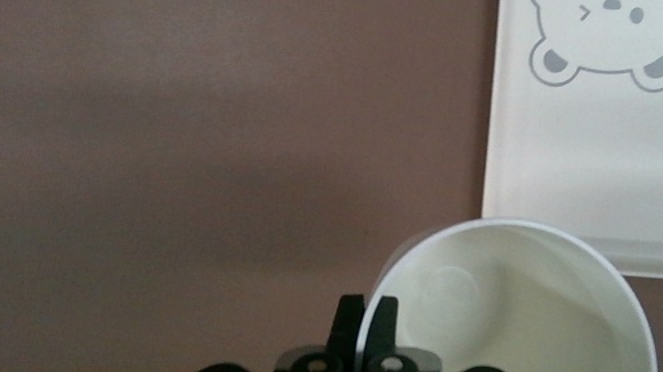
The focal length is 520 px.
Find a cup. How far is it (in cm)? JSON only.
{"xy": [508, 295], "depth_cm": 20.5}
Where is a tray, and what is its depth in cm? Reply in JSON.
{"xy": [656, 110], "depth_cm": 32.2}
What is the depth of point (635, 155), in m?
0.326
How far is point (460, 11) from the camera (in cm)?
32.5
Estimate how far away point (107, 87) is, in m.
0.348
